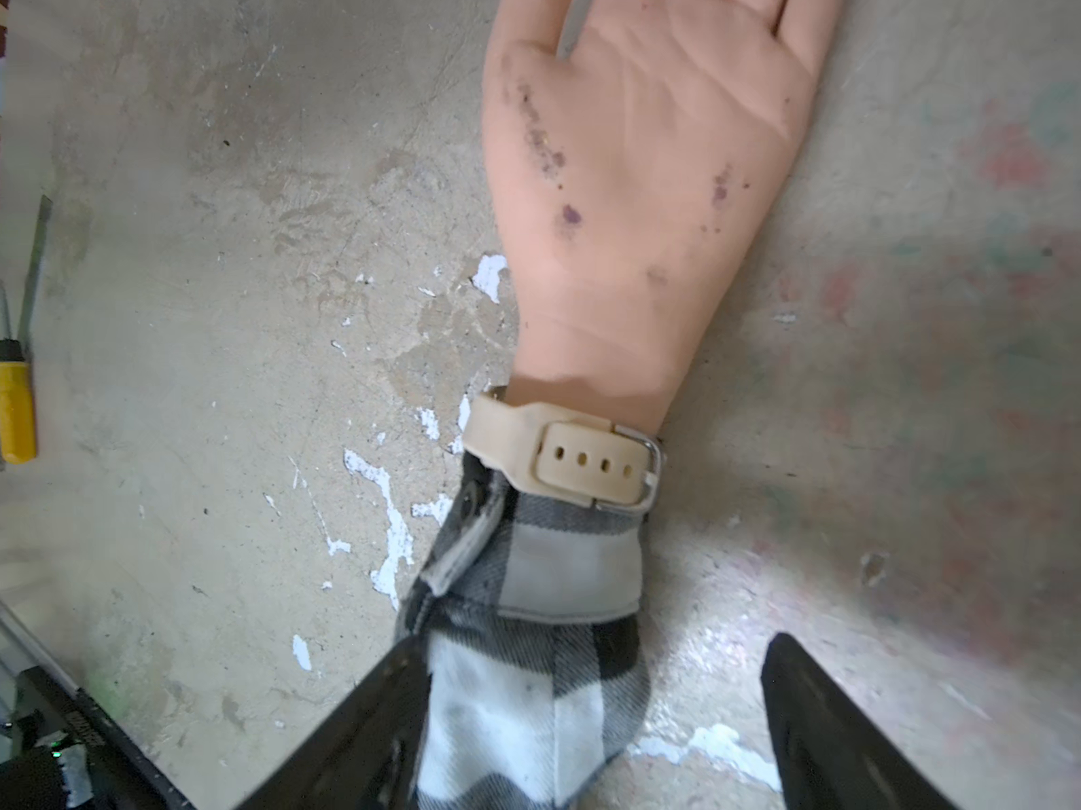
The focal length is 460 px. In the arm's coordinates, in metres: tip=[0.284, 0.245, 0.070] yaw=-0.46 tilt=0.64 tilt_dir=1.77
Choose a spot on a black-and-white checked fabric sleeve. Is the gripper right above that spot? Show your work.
Black-and-white checked fabric sleeve: pixel (524, 596)
Spot straight below the gripper: (633, 615)
Error right in the picture: about -0.021 m
Error up in the picture: about 0.008 m
Picture right, in the arm's axes = (cos(yaw), sin(yaw)) = (cos(-0.46), sin(-0.46)) = (0.896, -0.444)
Picture up, in the arm's axes = (-sin(yaw), cos(yaw)) = (0.444, 0.896)
Move = error right * picture right + error up * picture up = -0.021 * (0.896, -0.444) + 0.008 * (0.444, 0.896) = (-0.015, 0.016) m
Target = tip + move = (0.284, 0.245) + (-0.015, 0.016) = (0.269, 0.261) m
Length of the move = sqrt((-0.015)^2 + 0.016^2) = 0.022 m
Lined up (within 0.02 m)? 0.022 >= 0.02, so no
